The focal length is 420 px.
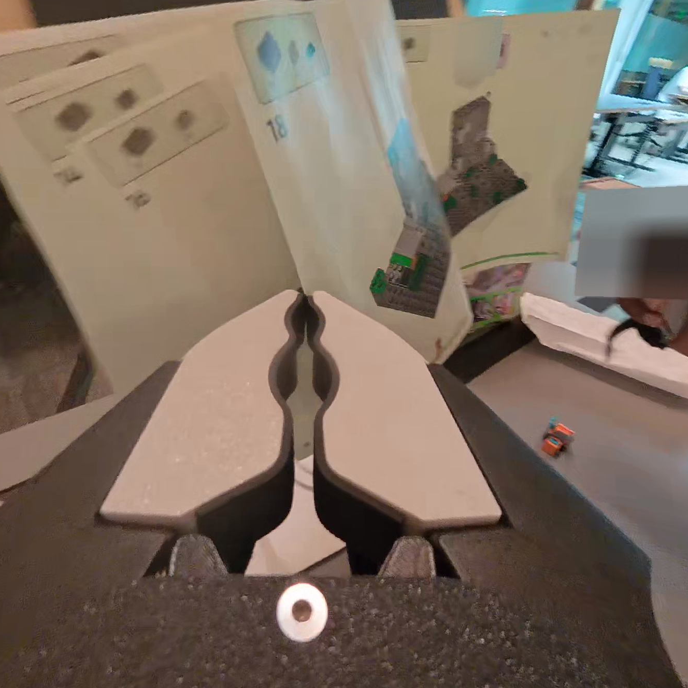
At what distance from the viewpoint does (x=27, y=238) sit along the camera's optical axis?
1.903 metres

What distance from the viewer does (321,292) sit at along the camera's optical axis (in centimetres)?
12.1

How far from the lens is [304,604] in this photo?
0.173 ft

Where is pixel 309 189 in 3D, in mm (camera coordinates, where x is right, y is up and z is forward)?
(-14, 54, 140)

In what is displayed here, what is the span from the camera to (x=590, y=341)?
57.2 cm

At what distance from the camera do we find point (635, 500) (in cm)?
42.9

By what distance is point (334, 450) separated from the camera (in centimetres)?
7.5

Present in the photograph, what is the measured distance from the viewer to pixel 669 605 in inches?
13.95

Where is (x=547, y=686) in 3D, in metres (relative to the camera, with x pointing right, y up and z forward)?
(0.021, -0.036, 0.048)

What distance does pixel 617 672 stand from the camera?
0.053 meters

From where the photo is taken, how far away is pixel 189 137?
0.459 ft
